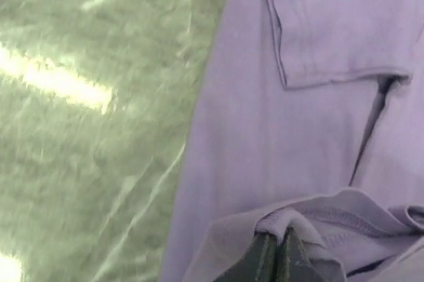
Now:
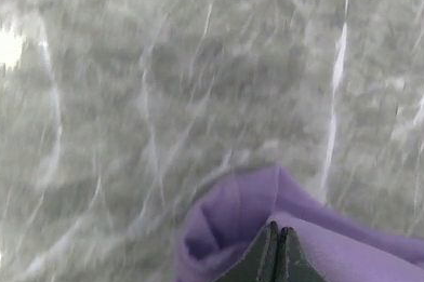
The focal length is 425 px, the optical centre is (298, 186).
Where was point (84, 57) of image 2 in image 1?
out of view
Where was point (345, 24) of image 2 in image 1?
out of view
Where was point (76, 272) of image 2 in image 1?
out of view
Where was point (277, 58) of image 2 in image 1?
out of view
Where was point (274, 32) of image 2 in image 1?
out of view
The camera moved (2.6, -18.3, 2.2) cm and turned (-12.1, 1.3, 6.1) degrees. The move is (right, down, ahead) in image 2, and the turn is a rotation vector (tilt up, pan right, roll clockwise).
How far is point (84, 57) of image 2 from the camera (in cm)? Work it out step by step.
Match in image 1: out of view, so can't triangulate
Depth: about 15.9 cm
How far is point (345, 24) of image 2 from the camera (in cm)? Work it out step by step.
Match in image 1: out of view, so can't triangulate
Depth: about 20.5 cm
